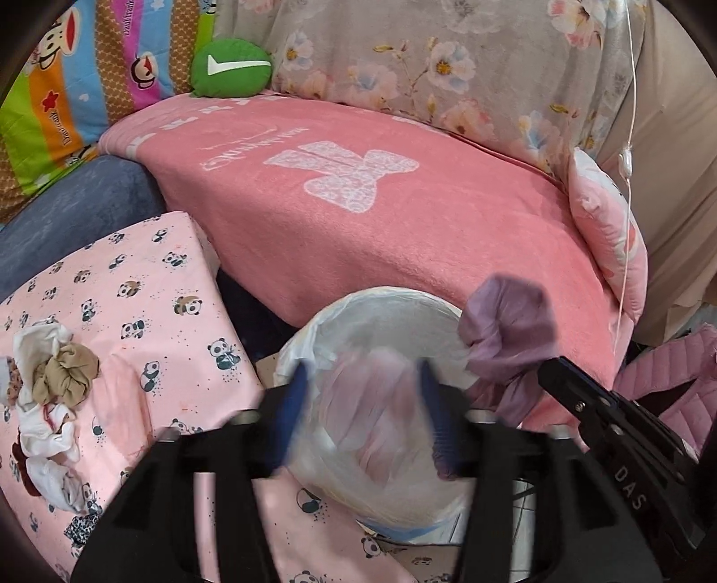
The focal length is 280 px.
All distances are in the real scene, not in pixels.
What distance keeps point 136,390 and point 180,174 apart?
0.414 m

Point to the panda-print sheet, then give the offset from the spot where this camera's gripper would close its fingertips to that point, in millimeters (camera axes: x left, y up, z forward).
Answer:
[149,278], offset (269, 54, 137)

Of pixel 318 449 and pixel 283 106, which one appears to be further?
pixel 283 106

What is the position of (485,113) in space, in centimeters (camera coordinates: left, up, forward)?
(-36.7, 55.0, 65.2)

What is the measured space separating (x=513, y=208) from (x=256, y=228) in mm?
476

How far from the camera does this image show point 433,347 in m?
0.353

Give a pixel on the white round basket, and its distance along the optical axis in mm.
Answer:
(390, 294), 311 mm

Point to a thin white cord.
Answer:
[626, 161]

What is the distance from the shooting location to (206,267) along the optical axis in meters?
0.308

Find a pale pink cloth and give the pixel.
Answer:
[372,403]

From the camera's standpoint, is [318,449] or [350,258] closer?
[318,449]

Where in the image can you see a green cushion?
(231, 66)

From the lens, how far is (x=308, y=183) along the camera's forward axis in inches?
14.77

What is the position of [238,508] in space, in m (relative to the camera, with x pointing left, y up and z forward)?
(0.029, -0.049, 0.044)

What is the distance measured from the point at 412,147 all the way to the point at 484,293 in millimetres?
543

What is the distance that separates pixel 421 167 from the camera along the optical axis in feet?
1.664

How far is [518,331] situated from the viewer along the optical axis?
146 mm

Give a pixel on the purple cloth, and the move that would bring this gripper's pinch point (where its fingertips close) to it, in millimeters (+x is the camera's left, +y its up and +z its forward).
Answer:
[506,324], offset (-87, 17, 22)

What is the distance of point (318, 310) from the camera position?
16.63 inches

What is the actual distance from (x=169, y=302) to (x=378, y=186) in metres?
0.344

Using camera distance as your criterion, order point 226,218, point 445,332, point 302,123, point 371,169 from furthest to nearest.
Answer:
1. point 302,123
2. point 371,169
3. point 226,218
4. point 445,332

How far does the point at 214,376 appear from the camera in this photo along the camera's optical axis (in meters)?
0.219

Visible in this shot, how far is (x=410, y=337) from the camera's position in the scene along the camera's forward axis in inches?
14.02
